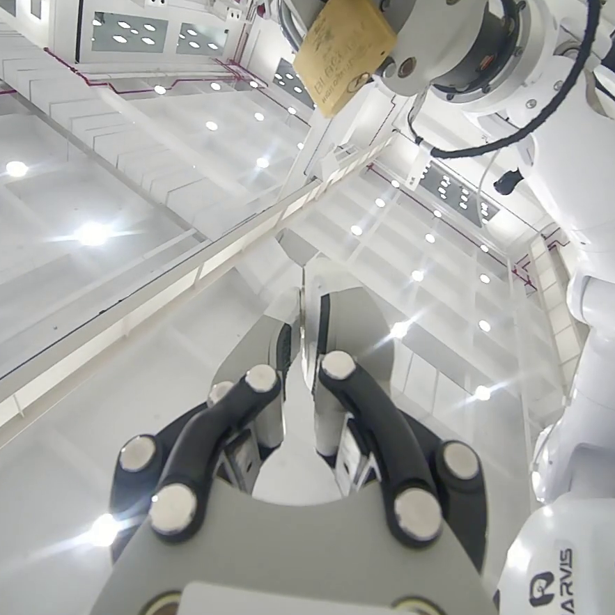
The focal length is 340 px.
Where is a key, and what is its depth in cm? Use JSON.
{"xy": [303, 313], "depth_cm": 11.7}
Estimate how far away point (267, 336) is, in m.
0.101
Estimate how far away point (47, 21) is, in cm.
338.0
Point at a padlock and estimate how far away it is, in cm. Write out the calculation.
Pixel: (343, 51)
Edges: (306, 88), (376, 6)
Size in the image = sqrt((376 - 306)^2 + (88 - 6)^2) = 108 px
Real size ≈ 4.1 cm
Depth = focal length * real size / size in the image = 340 * 4.1 / 108 = 12.9 cm
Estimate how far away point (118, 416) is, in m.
2.163
